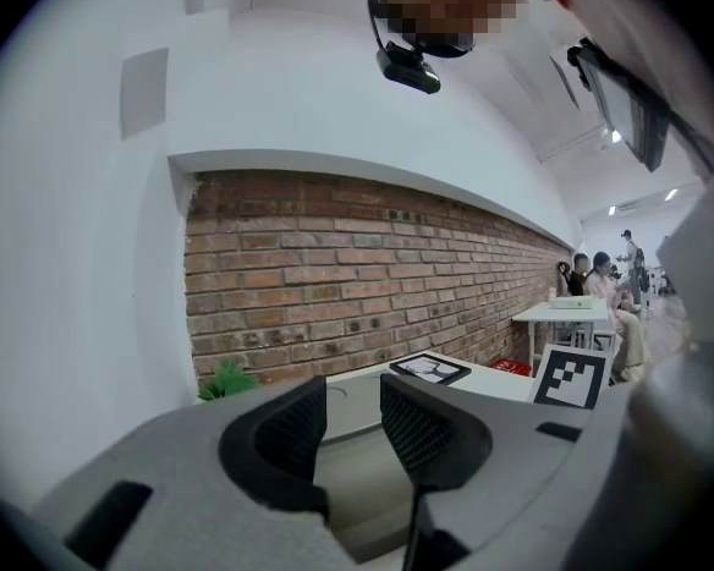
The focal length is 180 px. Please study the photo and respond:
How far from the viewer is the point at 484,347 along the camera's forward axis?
2.875 ft

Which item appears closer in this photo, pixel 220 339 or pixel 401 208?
pixel 220 339

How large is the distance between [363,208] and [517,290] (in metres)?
1.274

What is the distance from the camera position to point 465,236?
89.2 centimetres

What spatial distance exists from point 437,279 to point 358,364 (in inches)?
19.13

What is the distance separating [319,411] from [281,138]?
1.995 feet

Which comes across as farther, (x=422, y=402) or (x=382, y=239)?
(x=382, y=239)

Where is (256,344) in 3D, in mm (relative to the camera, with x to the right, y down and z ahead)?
(-290, 170, 477)

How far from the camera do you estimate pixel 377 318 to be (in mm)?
637

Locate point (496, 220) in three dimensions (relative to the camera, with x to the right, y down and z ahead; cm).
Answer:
(97.9, -45.3, 107.8)

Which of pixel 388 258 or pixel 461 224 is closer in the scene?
pixel 388 258

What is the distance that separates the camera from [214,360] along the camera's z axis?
0.423m

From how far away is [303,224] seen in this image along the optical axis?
0.571 meters

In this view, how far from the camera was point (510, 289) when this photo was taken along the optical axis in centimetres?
105.2

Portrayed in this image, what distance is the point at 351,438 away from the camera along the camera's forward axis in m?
0.230

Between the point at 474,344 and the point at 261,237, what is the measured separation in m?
1.060

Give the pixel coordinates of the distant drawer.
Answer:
(358, 494)

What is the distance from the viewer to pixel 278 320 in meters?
0.509
